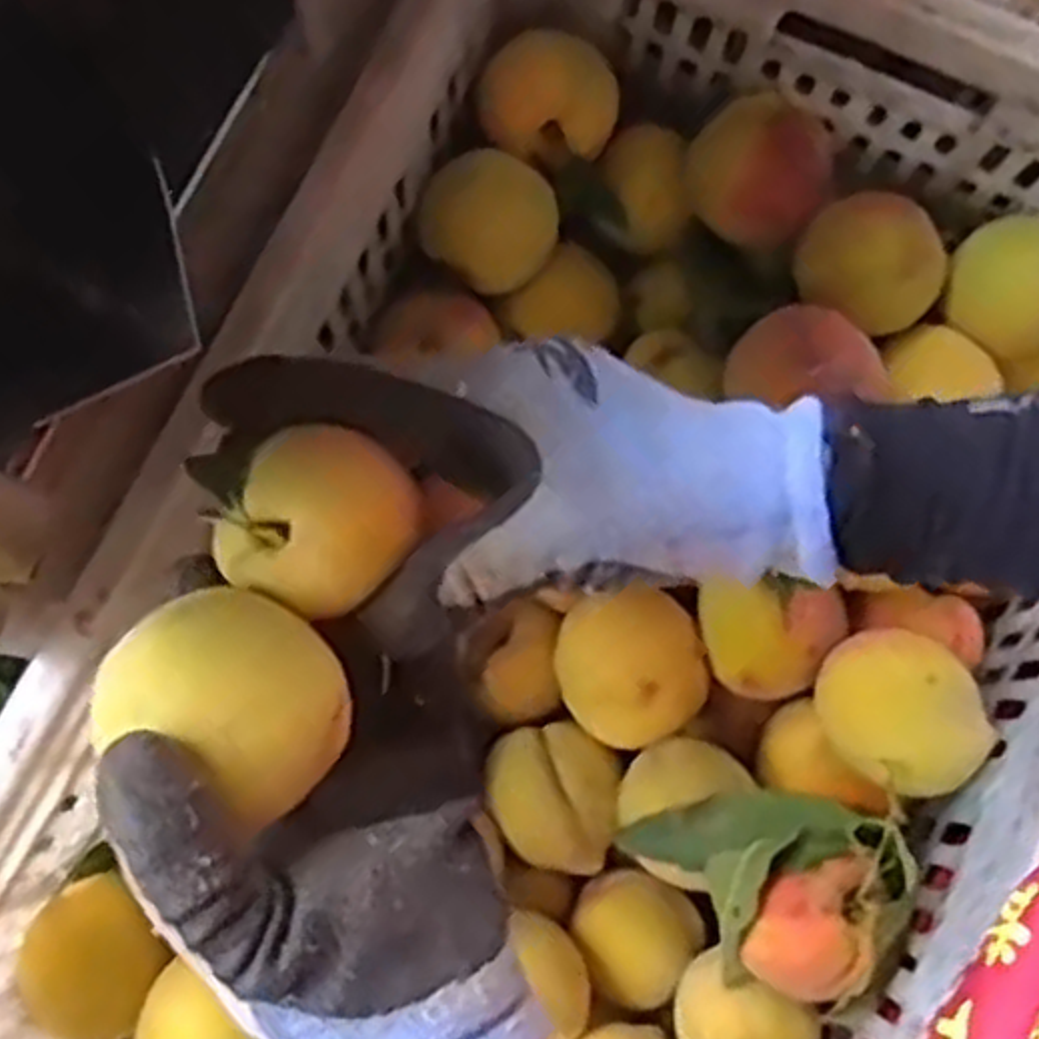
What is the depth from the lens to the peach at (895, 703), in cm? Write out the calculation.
Edge pixels: (817, 713), (988, 713)
Actual size across the view ≈ 6.9 cm
Size in the image = 988 - 817 = 171 px
Focal length ≈ 1300 px
Depth = focal length · actual size / size in the image = 1300 · 6.9 / 171 = 52.5 cm
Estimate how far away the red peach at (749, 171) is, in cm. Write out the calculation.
Edge pixels: (760, 91), (760, 253)
Actual size across the view ≈ 7.2 cm
Size in the image = 253 - 91 = 162 px
Depth = focal length · actual size / size in the image = 1300 · 7.2 / 162 = 57.8 cm
